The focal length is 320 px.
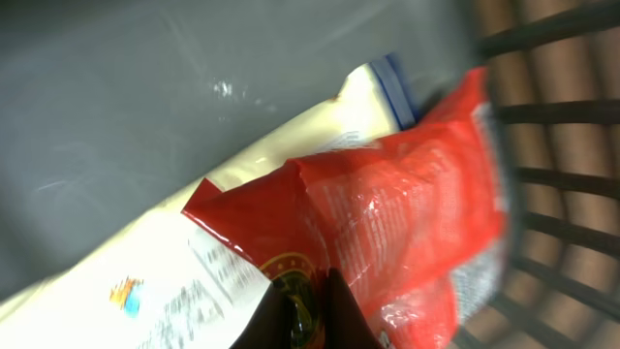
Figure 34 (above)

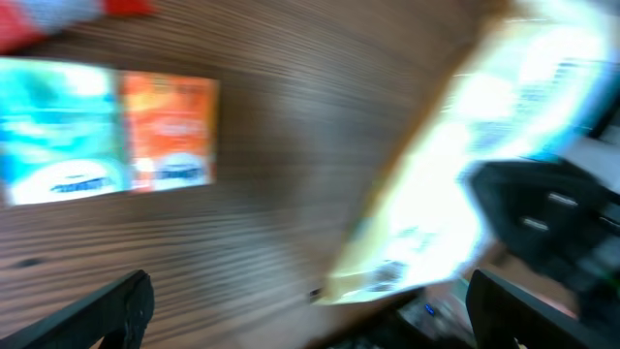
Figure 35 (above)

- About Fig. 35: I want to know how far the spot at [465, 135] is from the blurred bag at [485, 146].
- About 1.7 centimetres.
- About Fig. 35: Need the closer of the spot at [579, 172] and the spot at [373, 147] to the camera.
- The spot at [579, 172].
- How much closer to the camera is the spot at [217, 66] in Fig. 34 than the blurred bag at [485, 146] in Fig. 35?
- 3.1 centimetres.
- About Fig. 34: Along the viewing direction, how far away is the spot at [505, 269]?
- About 17.9 centimetres.
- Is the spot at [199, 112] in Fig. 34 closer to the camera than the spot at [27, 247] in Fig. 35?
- Yep.
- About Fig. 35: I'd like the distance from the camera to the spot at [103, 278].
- About 22.4 centimetres.
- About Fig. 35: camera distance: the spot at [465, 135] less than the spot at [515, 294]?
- Nope.
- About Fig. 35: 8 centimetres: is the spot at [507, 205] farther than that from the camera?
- Yep.
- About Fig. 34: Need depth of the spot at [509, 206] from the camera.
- About 17.5 centimetres.
